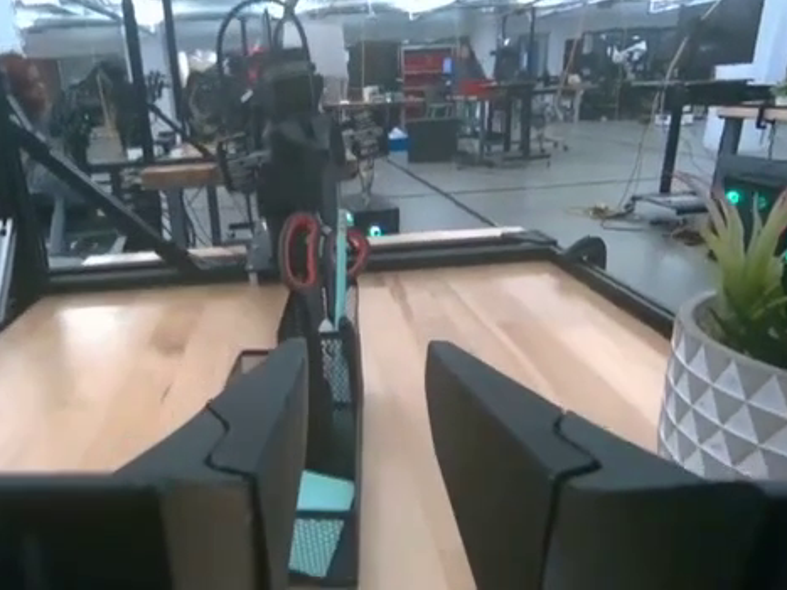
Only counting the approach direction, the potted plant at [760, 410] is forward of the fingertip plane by 106 mm.
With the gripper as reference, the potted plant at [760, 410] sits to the right.
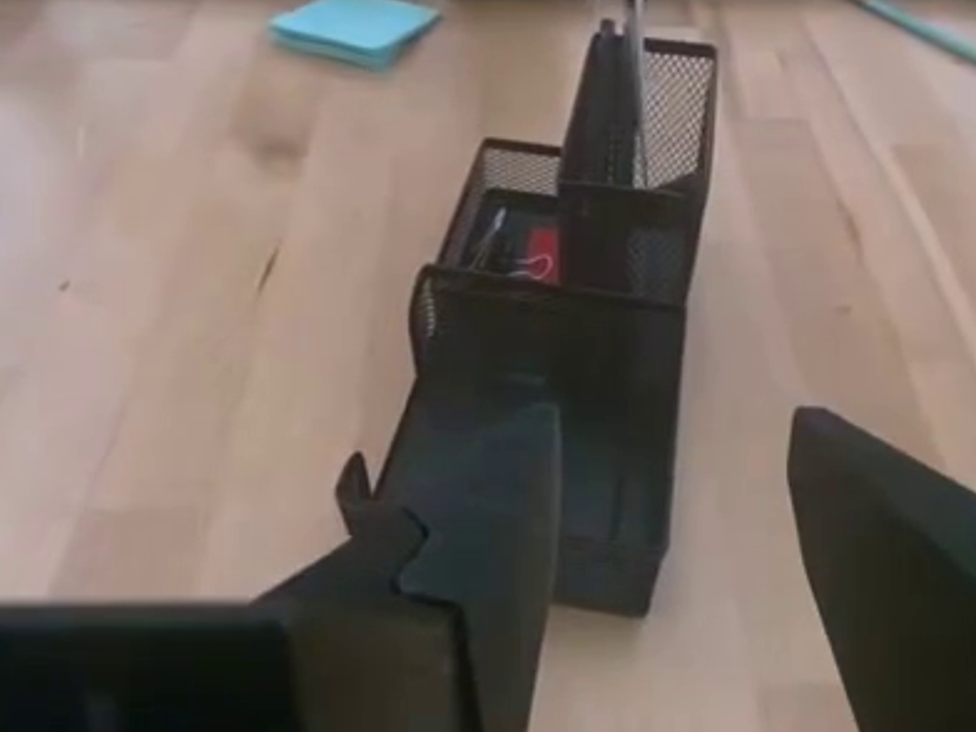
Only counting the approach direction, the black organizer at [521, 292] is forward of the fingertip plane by 168 mm.
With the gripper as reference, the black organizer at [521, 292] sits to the left.
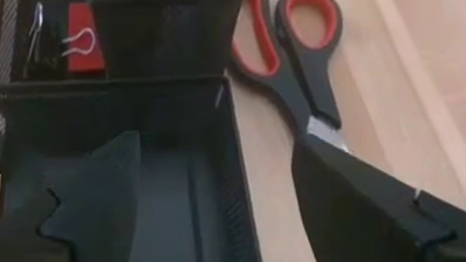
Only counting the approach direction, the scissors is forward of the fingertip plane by 126 mm.
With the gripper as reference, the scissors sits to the right.
